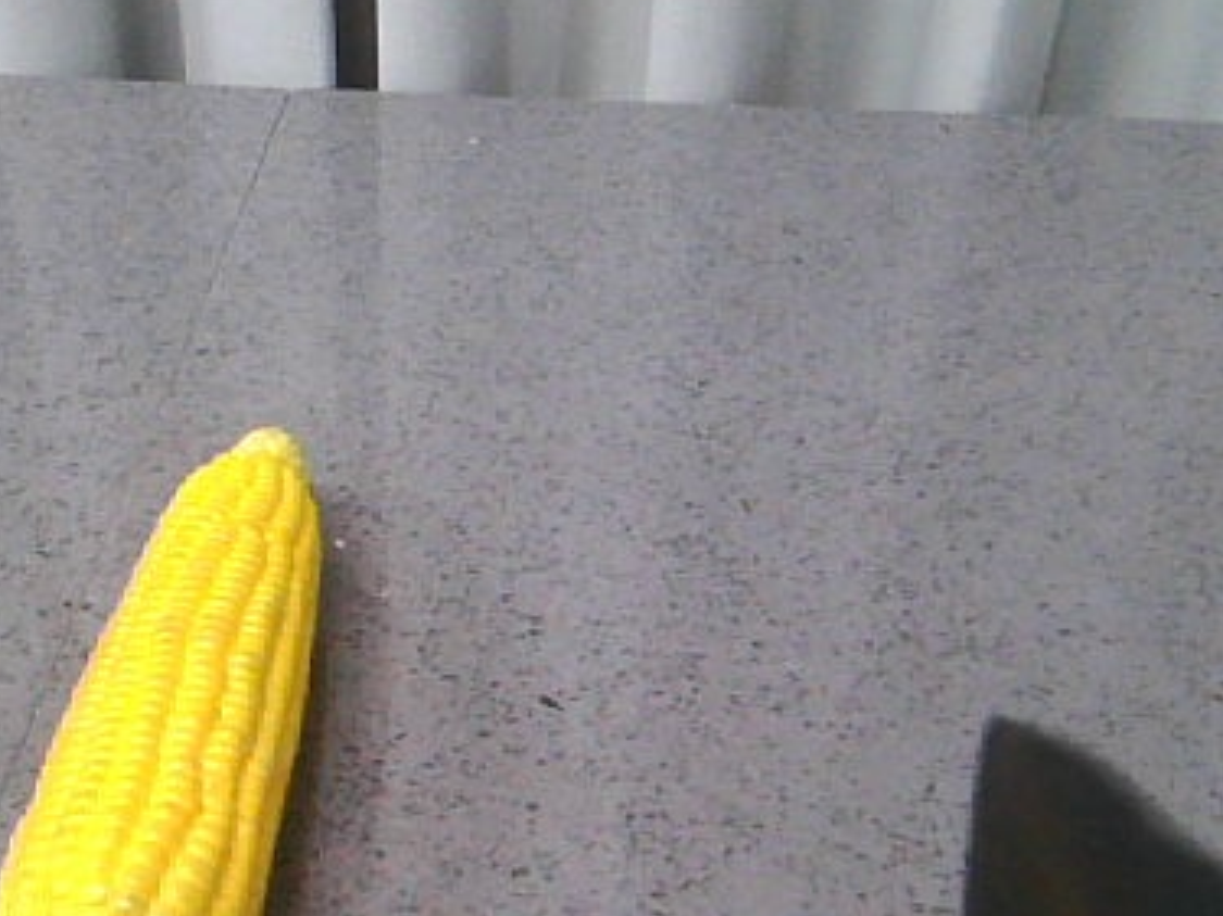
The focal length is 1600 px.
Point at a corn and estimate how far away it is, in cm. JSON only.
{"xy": [135, 875], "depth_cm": 28.8}
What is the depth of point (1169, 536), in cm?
44.2
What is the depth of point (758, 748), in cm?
37.7
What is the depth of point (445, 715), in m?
0.386
